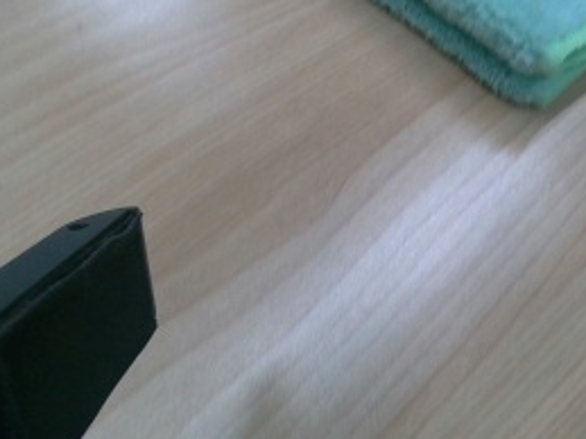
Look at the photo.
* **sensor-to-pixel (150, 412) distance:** 14.1 cm
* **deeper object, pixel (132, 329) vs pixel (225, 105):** Pixel (225, 105)
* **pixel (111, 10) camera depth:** 22.6 cm
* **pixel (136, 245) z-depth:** 8.6 cm
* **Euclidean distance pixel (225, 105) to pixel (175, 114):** 1.9 cm
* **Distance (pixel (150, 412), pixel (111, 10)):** 17.1 cm
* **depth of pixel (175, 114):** 19.2 cm
